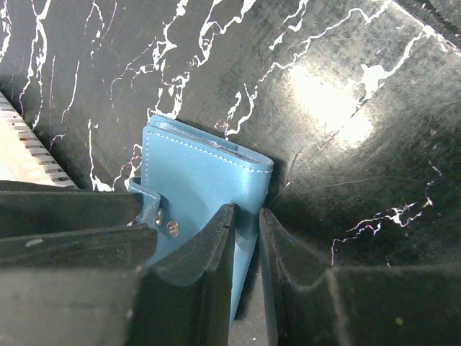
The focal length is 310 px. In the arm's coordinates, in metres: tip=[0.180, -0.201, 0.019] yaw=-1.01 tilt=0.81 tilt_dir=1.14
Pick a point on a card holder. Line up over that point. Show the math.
Card holder: pixel (204, 173)
Spot straight below the gripper: (246, 213)
Error right in the picture ≈ -0.019 m
Error up in the picture ≈ 0.019 m
Picture right, in the arm's axes = (cos(yaw), sin(yaw)) = (cos(-1.01), sin(-1.01)) = (0.532, -0.847)
Picture up, in the arm's axes = (-sin(yaw), cos(yaw)) = (0.847, 0.532)
Move = error right × picture right + error up × picture up = -0.019 × (0.532, -0.847) + 0.019 × (0.847, 0.532) = (0.006, 0.026) m
New position = tip + move = (0.180, -0.201) + (0.006, 0.026) = (0.186, -0.175) m
Distance to move = √(0.006² + 0.026²) = 0.027 m
Already lined up (within 0.02 m)? 0.027 ≥ 0.02, so no
